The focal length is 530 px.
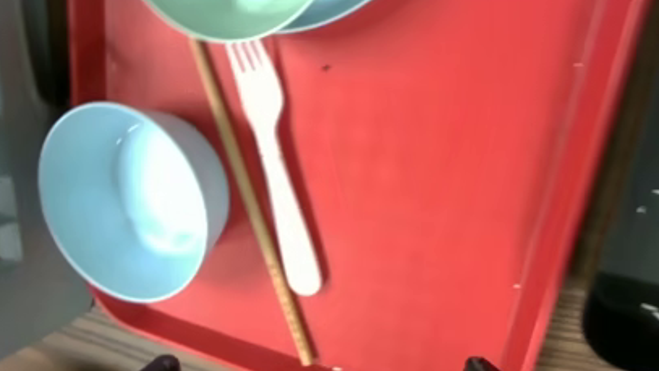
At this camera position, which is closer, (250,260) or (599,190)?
(599,190)

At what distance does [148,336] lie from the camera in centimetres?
36.4

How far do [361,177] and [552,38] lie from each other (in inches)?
4.61

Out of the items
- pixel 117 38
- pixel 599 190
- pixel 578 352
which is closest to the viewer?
pixel 599 190

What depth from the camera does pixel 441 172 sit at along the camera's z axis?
0.277m

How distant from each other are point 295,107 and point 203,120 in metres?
0.062

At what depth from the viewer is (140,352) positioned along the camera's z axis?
39.7cm

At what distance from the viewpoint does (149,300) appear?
310 millimetres

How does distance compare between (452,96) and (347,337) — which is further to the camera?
(347,337)

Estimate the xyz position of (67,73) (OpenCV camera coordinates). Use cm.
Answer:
(-16.9, -7.2, 33.3)

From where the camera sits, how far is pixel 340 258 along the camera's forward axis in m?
0.312

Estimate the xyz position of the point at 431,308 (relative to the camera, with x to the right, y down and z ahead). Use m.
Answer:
(0.058, 0.071, 0.302)

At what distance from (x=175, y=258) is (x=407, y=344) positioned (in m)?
0.156

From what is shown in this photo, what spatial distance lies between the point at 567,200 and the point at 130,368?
0.339 m

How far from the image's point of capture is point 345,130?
288 mm

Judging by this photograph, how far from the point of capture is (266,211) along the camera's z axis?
12.49 inches

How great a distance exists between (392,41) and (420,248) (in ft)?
0.370

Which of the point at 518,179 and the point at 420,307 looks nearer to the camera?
the point at 518,179

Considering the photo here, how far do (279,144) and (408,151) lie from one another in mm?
75

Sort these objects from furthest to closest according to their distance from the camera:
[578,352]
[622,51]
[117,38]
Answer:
[117,38] → [578,352] → [622,51]

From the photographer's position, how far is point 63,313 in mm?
374

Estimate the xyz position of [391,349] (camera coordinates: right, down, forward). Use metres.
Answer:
(0.037, 0.099, 0.318)

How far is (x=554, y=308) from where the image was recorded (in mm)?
280
